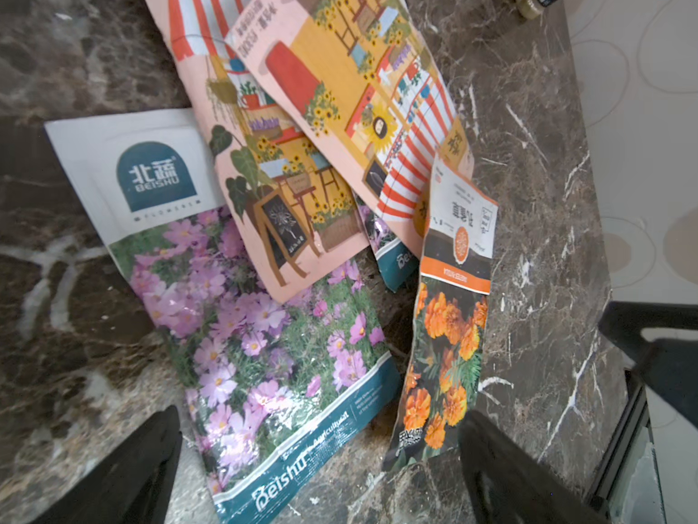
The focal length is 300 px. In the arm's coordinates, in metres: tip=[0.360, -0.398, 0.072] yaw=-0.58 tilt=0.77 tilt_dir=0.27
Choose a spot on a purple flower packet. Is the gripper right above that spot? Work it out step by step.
Purple flower packet: at (250, 343)
Going straight down, the gripper lands at: (257, 385)
Gap right in the picture ≈ -0.003 m
Gap up in the picture ≈ 0.017 m
Picture right, in the arm's axes = (cos(yaw), sin(yaw)) = (cos(-0.58), sin(-0.58)) = (0.836, -0.548)
Picture up, in the arm's axes = (-sin(yaw), cos(yaw)) = (0.548, 0.836)
Move = gap right · picture right + gap up · picture up = -0.003 · (0.836, -0.548) + 0.017 · (0.548, 0.836) = (0.007, 0.016) m
Target = tip + move = (0.360, -0.398) + (0.007, 0.016) = (0.367, -0.382) m
Distance to move = √(0.007² + 0.016²) = 0.017 m
Lined up (within 0.02 m)? 0.017 < 0.02, so yes
